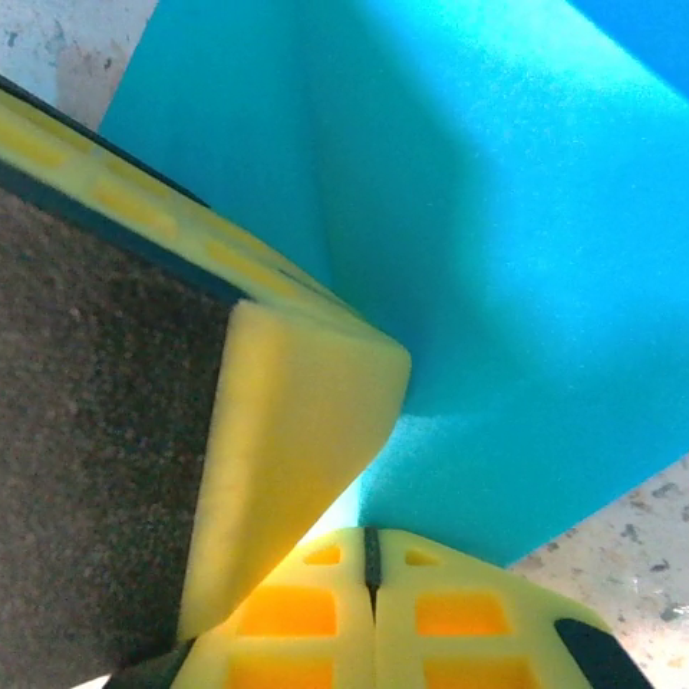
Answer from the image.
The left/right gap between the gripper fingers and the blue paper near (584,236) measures 25 mm right.
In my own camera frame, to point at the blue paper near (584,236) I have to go up.
